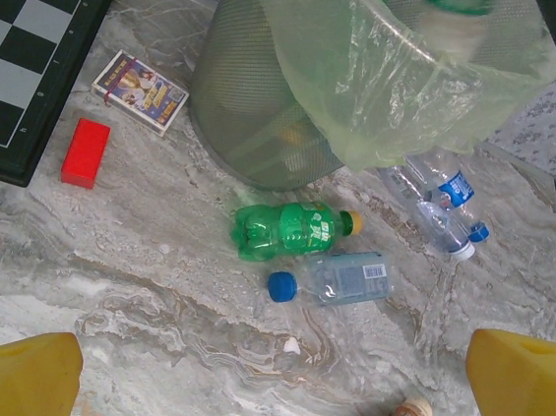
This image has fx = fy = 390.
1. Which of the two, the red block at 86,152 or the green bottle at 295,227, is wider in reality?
the green bottle
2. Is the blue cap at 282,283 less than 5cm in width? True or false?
true
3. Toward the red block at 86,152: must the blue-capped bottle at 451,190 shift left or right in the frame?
left
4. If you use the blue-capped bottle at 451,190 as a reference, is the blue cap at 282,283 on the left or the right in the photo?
left
